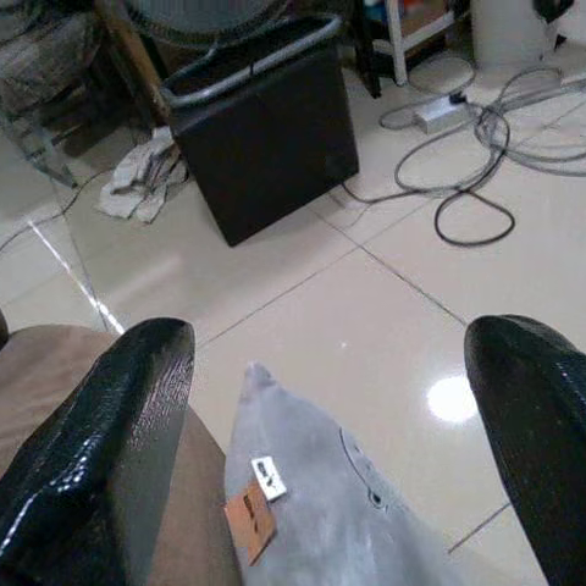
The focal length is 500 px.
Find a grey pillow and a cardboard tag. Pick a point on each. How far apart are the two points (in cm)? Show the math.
Grey pillow: at (348, 531), depth ≈ 30.0 cm
Cardboard tag: at (250, 518), depth ≈ 32.0 cm
Difference across the image ≈ 6.1 cm
Depth difference = 32.0 − 30.0 = 2.0 cm
Straight-line distance = √(difference across the image² + depth difference²) = √(6.1² + 2.0²) = 6.4 cm
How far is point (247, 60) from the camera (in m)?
0.985
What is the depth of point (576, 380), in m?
0.071
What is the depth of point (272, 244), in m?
1.081
